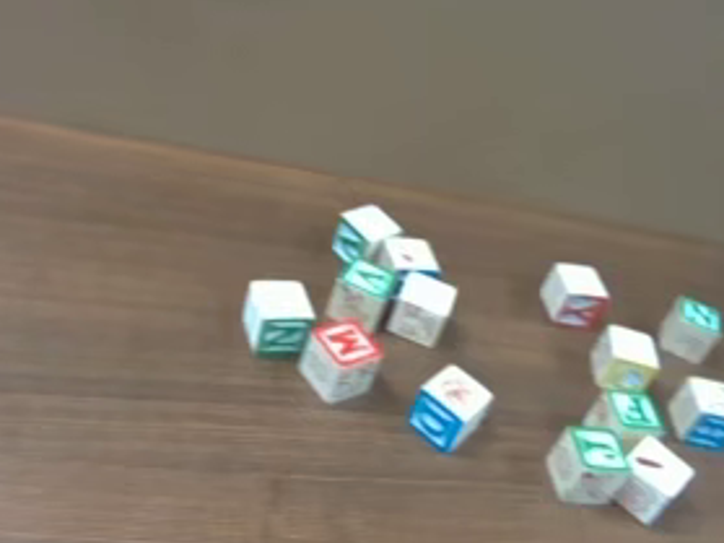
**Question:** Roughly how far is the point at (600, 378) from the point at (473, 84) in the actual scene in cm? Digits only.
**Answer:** 22.2

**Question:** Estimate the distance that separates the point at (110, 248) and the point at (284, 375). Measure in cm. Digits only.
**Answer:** 13.4

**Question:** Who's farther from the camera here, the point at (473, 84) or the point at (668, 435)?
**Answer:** point at (473, 84)

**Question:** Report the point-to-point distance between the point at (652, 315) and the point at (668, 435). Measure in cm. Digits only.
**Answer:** 11.6

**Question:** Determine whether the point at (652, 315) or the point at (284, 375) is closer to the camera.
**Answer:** point at (284, 375)

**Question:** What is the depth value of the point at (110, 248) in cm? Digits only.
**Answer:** 50.3

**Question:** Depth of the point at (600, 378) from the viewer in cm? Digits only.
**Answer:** 52.5

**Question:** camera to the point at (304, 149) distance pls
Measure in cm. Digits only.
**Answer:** 62.1

